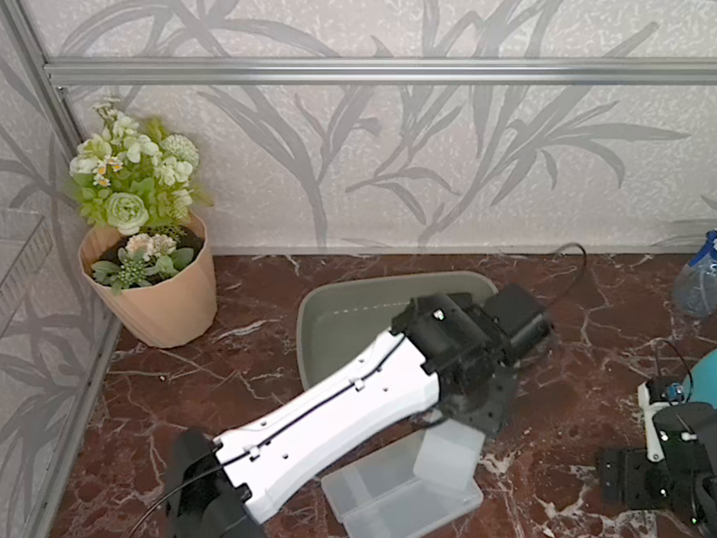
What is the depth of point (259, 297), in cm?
116.6
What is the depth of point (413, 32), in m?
0.940
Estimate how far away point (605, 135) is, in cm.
108.7
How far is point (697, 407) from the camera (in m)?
0.605
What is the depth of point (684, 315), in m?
1.138
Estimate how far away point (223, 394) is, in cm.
103.7
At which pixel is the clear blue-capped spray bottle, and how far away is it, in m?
(700, 289), 1.164 m
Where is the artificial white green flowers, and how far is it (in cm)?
(134, 184), 92.4 cm
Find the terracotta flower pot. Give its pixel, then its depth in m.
(168, 313), 0.979 m
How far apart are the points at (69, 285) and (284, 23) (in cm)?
57.5
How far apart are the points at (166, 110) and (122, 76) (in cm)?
8.8
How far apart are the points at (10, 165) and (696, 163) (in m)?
1.137
